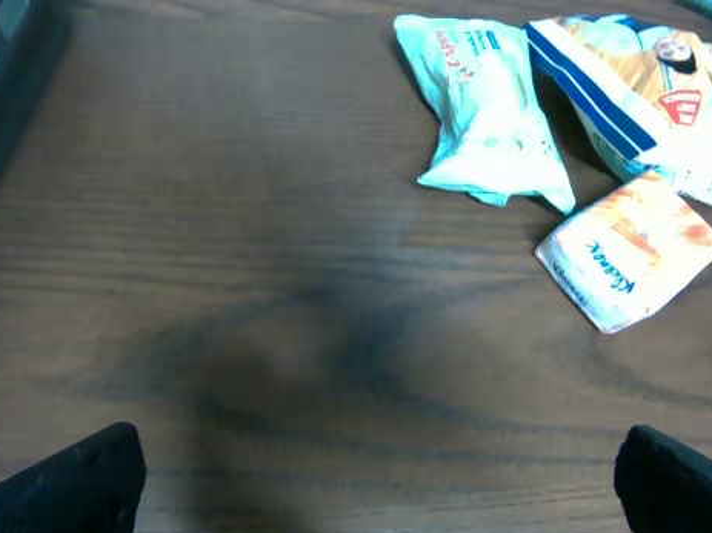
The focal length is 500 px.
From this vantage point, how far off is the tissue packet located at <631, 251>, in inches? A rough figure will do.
The tissue packet located at <631, 251> sits about 9 inches away.

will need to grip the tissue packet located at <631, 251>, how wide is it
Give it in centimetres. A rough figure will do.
Approximately 7 centimetres.

